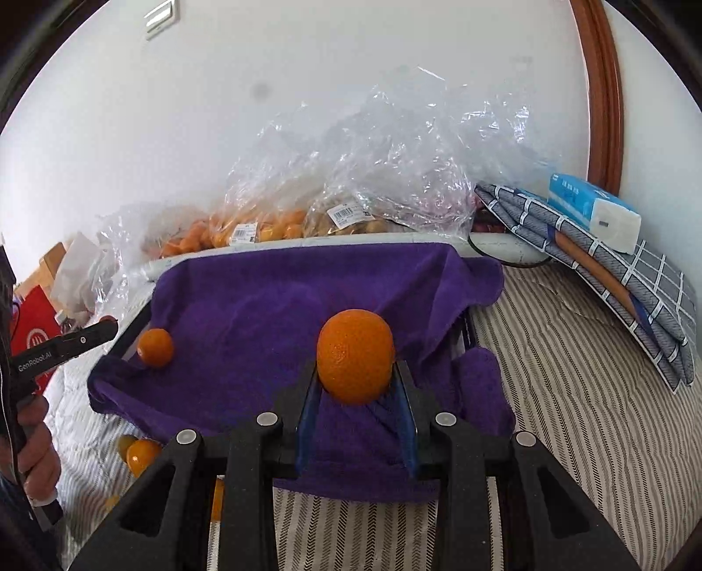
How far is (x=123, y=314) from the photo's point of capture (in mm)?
305

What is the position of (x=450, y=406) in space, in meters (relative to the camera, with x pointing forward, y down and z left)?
(0.143, 0.062, -0.056)

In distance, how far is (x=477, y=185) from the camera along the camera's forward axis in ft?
0.92

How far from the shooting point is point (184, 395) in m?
0.18

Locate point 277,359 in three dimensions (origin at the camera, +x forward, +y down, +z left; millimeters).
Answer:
(204, 46, 62)

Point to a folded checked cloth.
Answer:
(614, 272)

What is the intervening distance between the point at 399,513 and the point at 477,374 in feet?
0.30

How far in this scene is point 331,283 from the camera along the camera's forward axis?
0.26m

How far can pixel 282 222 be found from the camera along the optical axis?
1.173ft

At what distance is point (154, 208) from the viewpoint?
335mm

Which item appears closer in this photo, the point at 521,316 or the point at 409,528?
the point at 409,528

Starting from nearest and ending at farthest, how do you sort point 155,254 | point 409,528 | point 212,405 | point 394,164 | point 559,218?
point 409,528 < point 212,405 < point 559,218 < point 394,164 < point 155,254

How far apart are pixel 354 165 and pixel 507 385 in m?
0.31

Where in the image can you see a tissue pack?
[592,211]

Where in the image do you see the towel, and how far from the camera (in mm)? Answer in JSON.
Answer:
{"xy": [272, 316], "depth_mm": 244}

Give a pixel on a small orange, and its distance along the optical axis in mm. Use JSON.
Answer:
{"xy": [155, 347], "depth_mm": 195}

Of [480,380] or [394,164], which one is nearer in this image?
[480,380]

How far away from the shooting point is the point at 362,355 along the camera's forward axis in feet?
0.33

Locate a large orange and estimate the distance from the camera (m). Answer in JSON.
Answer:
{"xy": [356, 355], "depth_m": 0.101}

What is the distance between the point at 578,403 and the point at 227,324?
12.17 inches

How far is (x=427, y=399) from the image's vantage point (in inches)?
3.47

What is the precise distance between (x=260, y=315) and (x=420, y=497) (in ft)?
0.68
